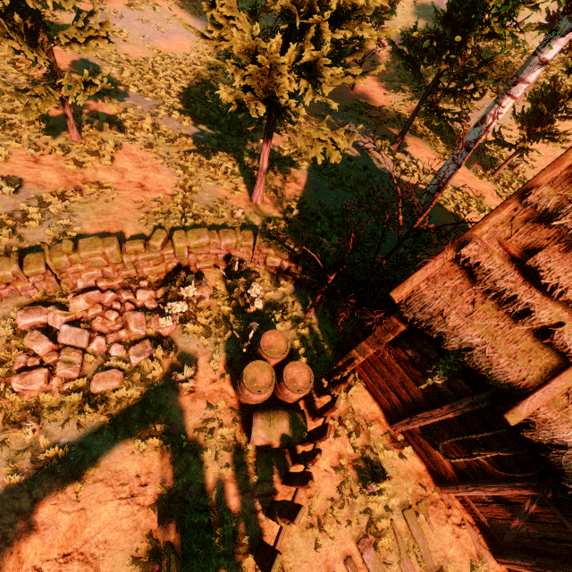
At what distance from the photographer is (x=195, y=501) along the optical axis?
4895 millimetres

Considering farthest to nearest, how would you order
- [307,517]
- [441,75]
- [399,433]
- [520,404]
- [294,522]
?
[441,75]
[399,433]
[307,517]
[294,522]
[520,404]

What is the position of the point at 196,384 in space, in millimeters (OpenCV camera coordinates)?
(-1875, 2061, 5969)

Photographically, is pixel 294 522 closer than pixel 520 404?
No

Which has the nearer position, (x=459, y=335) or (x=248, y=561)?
(x=459, y=335)

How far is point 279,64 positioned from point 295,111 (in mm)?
928

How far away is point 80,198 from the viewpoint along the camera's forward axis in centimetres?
804

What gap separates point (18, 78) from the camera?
1079cm

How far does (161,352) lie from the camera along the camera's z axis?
5.82 meters

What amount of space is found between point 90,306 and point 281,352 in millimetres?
4108

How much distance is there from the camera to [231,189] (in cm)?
1010

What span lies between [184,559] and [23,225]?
7.91m

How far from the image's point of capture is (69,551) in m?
4.28

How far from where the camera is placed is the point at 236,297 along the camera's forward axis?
283 inches

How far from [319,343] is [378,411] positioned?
2089 millimetres

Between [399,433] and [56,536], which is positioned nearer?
[56,536]

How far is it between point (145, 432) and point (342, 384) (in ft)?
12.4

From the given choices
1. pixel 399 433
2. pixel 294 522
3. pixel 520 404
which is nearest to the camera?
pixel 520 404

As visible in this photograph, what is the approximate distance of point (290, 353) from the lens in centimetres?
698

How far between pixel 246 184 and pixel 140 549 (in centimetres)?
986

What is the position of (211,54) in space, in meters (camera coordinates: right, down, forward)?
(-5.14, -15.90, 19.69)

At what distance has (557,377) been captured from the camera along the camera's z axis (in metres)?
3.58

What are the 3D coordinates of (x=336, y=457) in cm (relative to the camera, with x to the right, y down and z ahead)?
(106, 359, 600)
